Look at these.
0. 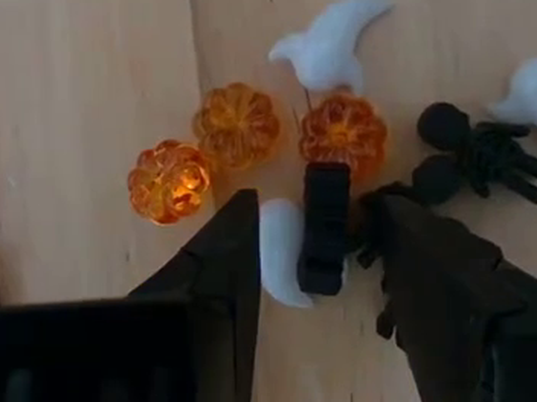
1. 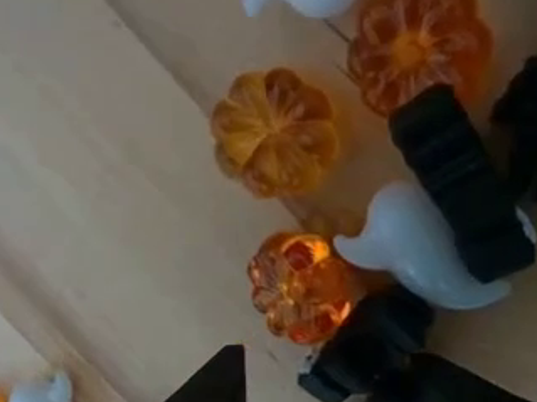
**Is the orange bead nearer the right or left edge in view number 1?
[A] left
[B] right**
[B] right

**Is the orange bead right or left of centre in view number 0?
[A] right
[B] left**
[B] left

